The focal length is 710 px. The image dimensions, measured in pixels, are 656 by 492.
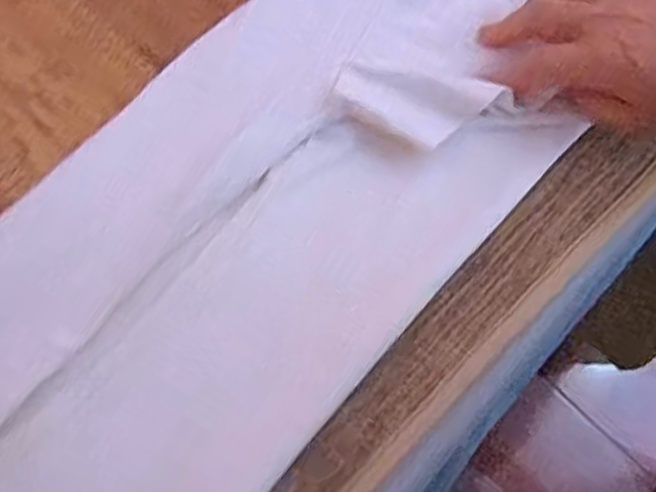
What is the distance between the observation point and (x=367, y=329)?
0.365 meters

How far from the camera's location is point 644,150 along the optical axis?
409 millimetres

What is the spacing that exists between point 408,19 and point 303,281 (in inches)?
6.83

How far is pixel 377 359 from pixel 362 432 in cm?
3.6

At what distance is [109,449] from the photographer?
0.336 m

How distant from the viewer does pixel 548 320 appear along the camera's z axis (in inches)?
15.61

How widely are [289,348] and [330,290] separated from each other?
0.036 meters

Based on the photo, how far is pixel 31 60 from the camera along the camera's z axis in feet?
1.385

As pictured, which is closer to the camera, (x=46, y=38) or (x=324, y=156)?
(x=324, y=156)

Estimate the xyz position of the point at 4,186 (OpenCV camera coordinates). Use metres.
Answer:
(-0.177, -0.033, 0.388)

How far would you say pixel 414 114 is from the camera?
38.8 cm

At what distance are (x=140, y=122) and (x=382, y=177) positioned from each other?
14.0cm

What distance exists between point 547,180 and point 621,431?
25.58 inches

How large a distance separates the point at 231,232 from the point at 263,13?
14.2cm

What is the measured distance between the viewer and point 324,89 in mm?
396

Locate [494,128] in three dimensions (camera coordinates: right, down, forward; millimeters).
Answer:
(92, -65, 394)

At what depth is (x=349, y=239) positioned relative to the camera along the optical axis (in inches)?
14.83

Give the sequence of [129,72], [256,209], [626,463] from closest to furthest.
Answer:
[256,209] → [129,72] → [626,463]

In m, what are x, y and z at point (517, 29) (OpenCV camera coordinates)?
(0.107, -0.123, 0.402)

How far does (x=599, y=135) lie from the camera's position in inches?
15.97

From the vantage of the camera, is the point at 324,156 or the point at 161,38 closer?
the point at 324,156

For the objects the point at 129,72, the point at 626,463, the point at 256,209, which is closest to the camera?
the point at 256,209
